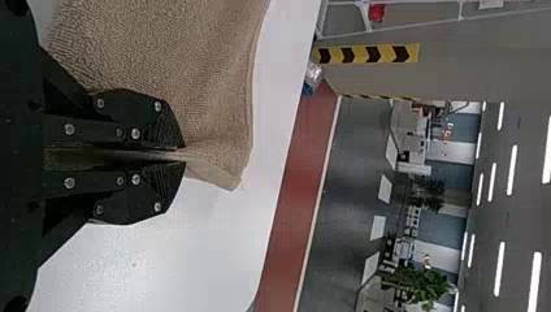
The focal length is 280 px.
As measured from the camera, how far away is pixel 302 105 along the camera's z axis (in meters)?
2.34

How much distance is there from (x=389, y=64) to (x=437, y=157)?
42.660ft

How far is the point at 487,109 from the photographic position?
11209 millimetres

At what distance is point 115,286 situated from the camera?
0.22m

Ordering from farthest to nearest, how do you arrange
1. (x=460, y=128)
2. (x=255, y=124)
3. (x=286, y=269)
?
1. (x=460, y=128)
2. (x=286, y=269)
3. (x=255, y=124)

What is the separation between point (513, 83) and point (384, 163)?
4.40 m

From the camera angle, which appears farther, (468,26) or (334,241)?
(334,241)

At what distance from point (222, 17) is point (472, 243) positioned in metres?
12.78

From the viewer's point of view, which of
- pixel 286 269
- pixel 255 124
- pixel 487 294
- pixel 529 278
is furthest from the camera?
pixel 487 294

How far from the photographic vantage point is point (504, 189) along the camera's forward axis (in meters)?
7.28

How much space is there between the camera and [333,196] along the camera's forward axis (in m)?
3.42

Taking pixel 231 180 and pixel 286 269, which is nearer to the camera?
pixel 231 180

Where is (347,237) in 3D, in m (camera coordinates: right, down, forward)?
(1.028, 1.249, 4.269)

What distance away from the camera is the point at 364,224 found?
17.141ft

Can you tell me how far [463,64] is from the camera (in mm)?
1841

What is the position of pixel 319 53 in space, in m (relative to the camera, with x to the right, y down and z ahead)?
(0.311, -0.800, 2.233)

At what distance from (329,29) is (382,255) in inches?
296.72

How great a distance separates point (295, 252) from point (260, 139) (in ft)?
8.14

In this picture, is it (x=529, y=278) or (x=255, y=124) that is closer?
(x=255, y=124)

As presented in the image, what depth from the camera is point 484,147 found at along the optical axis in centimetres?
1092.2

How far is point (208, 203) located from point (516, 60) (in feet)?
7.06

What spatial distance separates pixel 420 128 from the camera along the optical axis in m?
7.55

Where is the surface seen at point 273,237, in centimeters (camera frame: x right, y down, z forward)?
(-4.9, 64.9, 222.3)
